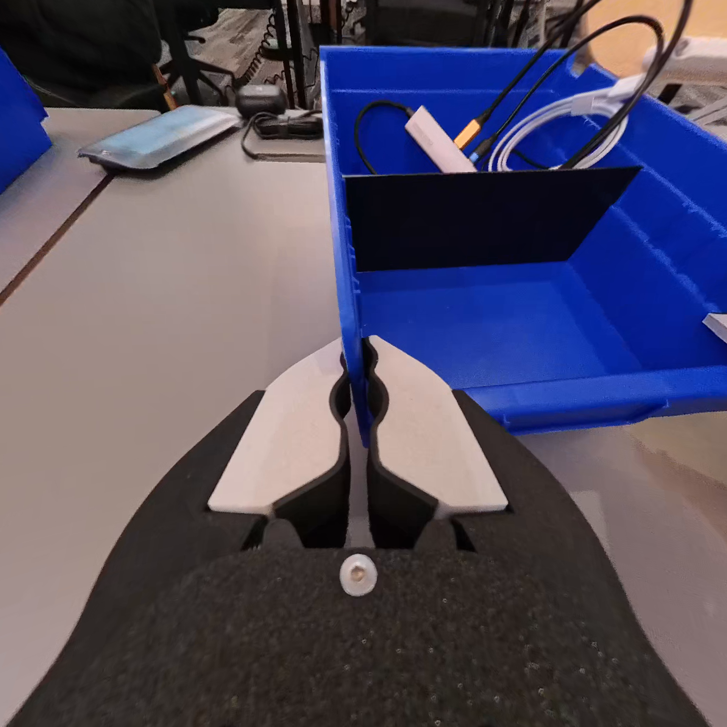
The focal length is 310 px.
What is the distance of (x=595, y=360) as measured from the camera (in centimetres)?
20.7

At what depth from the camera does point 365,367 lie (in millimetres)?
120

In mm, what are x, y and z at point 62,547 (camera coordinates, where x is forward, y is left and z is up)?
(164, 162, -99)

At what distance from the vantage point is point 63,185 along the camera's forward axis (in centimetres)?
37.6

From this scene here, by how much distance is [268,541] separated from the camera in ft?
0.186

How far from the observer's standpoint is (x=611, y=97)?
0.703ft

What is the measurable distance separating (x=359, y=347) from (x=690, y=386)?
5.94 inches

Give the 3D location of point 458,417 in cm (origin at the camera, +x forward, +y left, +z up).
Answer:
(8.5, -2.6, -1.5)

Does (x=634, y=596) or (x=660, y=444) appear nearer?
(x=634, y=596)

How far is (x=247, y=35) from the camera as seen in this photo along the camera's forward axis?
3.172 m

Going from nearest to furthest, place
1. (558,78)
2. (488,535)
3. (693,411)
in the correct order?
(488,535), (693,411), (558,78)

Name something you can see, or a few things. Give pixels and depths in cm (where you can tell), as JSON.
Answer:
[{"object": "blue bin", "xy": [649, 275], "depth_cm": 19.6}, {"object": "black adapter", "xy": [259, 98], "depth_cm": 45.1}, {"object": "coiled white cable", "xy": [558, 133]}, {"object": "grey flat pouch", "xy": [157, 138], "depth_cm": 39.0}, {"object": "blue-tipped black cable", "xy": [482, 151]}, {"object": "silver hub", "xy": [436, 141], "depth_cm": 25.6}]

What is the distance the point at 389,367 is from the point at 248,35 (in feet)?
15.568

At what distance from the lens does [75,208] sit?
35.0cm

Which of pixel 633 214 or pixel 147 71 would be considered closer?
pixel 633 214

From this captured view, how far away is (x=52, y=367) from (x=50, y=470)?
0.271 feet

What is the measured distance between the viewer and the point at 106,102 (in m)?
0.665

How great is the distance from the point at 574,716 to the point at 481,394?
10.5 cm
